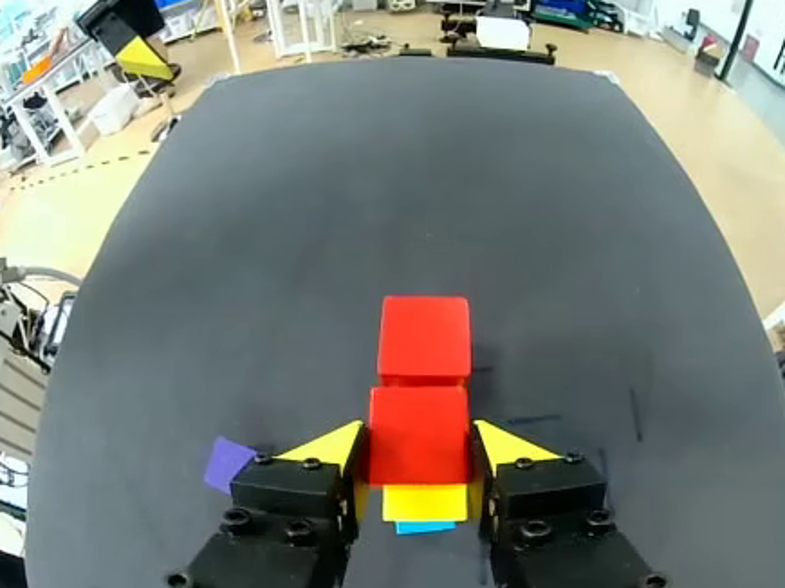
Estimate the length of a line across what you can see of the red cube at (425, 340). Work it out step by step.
Physical size ~ 3.0 cm
Endpoints: (379, 340), (470, 340)
Apparent size = 470 - 379 = 91 px
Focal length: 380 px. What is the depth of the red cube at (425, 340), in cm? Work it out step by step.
Distance = focal length * physical size / apparent size = 380 * 3.0 / 91 = 12.5 cm
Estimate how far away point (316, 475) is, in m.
0.07
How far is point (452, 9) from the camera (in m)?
3.03
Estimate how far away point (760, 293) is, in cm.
122.8
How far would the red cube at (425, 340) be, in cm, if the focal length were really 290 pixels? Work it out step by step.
Distance = focal length * physical size / apparent size = 290 * 3.0 / 91 = 9.6 cm
